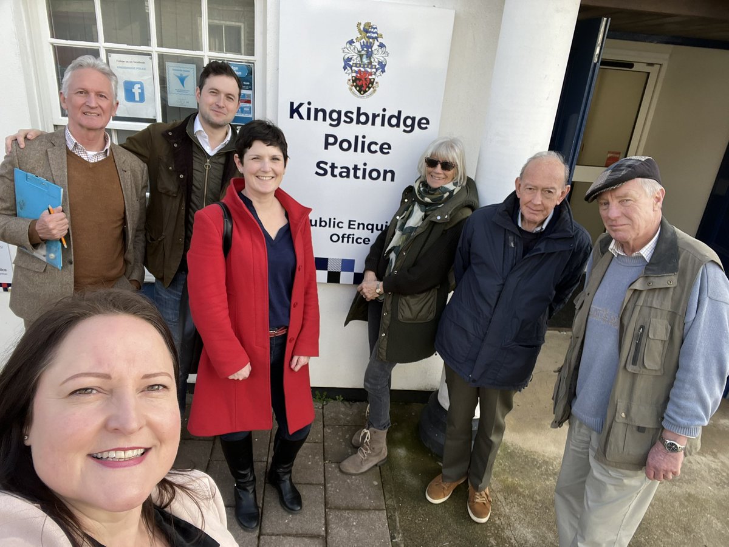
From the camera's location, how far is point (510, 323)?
2.21m

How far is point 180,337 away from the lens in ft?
8.16

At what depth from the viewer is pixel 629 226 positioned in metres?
1.72

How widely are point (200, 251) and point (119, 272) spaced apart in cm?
74

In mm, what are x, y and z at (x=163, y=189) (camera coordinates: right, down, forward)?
(-1066, -445, 2391)

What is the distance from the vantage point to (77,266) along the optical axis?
7.45 ft

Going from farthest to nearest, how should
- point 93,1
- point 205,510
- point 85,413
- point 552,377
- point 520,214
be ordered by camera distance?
point 552,377, point 93,1, point 520,214, point 205,510, point 85,413

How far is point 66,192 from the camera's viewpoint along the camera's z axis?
2.15m

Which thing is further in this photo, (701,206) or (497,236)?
(701,206)

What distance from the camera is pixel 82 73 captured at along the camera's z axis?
2.09 metres

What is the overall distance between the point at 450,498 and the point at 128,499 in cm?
229

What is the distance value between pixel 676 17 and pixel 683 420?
2939 millimetres

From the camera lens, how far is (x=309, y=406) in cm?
244

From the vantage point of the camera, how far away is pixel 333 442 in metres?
3.08

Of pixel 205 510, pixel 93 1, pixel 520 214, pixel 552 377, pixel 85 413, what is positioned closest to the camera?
pixel 85 413

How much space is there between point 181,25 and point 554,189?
7.78ft

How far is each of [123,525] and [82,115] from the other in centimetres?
188

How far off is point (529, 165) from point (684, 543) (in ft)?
7.71

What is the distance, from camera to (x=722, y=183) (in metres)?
4.27

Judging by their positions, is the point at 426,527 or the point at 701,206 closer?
the point at 426,527

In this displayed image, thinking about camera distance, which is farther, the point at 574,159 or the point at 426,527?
the point at 574,159

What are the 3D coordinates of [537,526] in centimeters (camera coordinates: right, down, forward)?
(100, 146, 261)

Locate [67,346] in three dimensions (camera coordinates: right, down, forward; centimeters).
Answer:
(-61, 15, 93)
